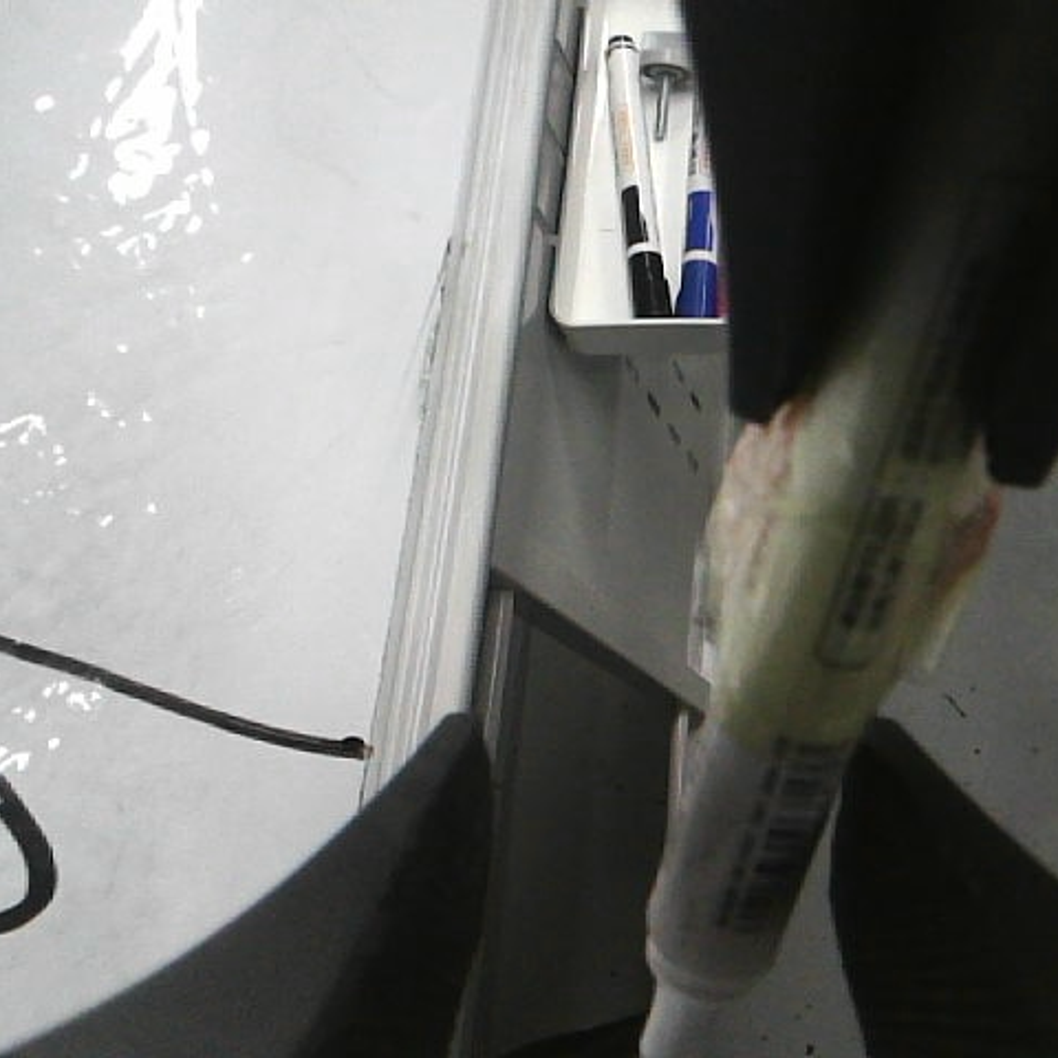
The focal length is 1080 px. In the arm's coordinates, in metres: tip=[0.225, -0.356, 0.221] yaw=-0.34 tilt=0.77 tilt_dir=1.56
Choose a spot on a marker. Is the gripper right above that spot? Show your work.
Marker: pixel (651, 298)
Where the gripper would land: (661, 793)
Gap right in the image ≈ -0.078 m
Gap up in the image ≈ 0.212 m
Image right, in the arm's axes = (cos(yaw), sin(yaw)) = (cos(-0.34), sin(-0.34)) = (0.943, -0.333)
Image up, in the arm's axes = (-sin(yaw), cos(yaw)) = (0.333, 0.943)
Move = gap right × image right + gap up × image up = -0.078 × (0.943, -0.333) + 0.212 × (0.333, 0.943) = (-0.003, 0.226) m
Target = tip + move = (0.225, -0.356) + (-0.003, 0.226) = (0.222, -0.130) m
Distance to move = √((-0.003)² + 0.226²) = 0.226 m
Lined up (within 0.02 m)? 0.226 ≥ 0.02, so no
